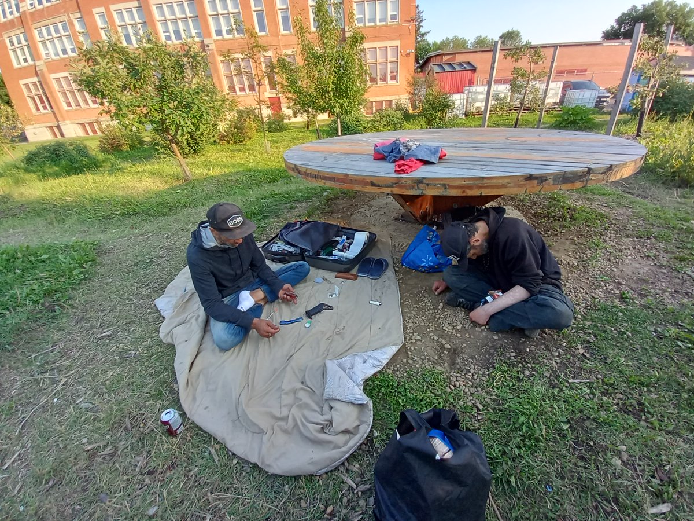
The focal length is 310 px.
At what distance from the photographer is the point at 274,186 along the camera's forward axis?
6.31 metres

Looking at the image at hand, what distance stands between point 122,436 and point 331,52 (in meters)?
9.33

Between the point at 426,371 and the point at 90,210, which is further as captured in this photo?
the point at 90,210

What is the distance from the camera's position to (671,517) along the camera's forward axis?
1276 millimetres

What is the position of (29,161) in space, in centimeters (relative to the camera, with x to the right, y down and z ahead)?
(-931, -289, 919)

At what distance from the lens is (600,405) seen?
1.70m

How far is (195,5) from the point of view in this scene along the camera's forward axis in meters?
18.2

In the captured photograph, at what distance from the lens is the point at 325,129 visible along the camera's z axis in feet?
49.1

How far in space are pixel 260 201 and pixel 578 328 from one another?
442cm

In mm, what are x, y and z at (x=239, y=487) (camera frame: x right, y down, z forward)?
(-532, 1123, 1556)

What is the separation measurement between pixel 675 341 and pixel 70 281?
525 centimetres

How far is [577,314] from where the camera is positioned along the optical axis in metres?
2.30

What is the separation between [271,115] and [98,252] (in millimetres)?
15228

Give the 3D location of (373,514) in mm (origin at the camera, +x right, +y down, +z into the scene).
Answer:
(115, 1087, 1345)

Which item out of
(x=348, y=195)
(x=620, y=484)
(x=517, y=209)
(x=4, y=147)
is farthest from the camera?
(x=4, y=147)

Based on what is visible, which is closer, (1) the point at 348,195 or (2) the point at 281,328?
(2) the point at 281,328

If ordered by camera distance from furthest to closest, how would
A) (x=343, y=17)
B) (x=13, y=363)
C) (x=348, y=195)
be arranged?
(x=343, y=17)
(x=348, y=195)
(x=13, y=363)

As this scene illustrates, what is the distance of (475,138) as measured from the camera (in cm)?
365

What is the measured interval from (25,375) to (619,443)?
12.3 feet

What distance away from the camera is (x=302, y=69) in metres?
9.16

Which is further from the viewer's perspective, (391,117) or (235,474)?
(391,117)

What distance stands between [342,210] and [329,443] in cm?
338

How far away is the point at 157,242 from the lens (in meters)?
4.23
